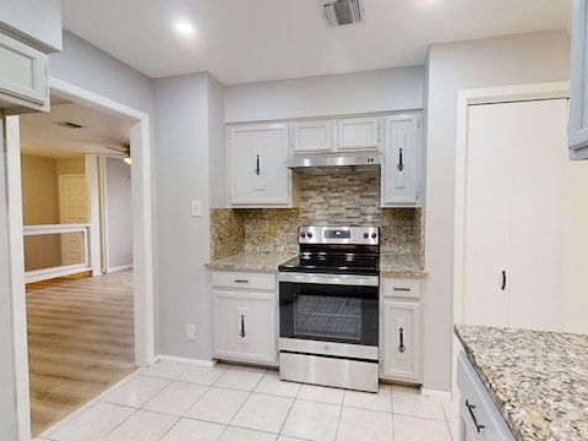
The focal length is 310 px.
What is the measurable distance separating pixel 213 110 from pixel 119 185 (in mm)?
5094

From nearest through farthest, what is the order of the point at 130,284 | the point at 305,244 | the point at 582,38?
the point at 582,38 → the point at 305,244 → the point at 130,284

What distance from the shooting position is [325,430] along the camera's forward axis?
6.06ft

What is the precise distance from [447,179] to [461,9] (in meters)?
0.98

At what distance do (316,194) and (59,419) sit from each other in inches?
93.8

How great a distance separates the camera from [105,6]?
1.78m

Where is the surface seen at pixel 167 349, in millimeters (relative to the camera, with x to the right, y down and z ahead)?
(-1065, 1102, 2745)

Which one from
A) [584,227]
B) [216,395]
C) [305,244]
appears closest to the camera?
[584,227]

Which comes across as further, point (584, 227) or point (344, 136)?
point (344, 136)

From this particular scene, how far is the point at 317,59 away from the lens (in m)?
2.29

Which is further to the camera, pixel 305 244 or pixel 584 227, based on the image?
pixel 305 244

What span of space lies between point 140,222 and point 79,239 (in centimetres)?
471

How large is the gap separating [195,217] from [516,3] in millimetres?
2524

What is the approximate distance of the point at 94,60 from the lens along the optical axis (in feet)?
7.25

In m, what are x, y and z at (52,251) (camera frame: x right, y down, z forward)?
(-4.72, 0.62, 6.51)

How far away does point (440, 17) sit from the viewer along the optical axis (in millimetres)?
1755

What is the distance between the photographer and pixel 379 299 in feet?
7.21

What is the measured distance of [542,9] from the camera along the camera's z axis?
1.63 m

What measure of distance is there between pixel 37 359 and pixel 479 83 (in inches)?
161

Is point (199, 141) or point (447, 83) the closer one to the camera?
point (447, 83)

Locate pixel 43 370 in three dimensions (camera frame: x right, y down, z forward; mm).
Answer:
(-1983, 1199, 2648)

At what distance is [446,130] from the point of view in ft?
6.68

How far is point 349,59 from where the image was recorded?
227cm
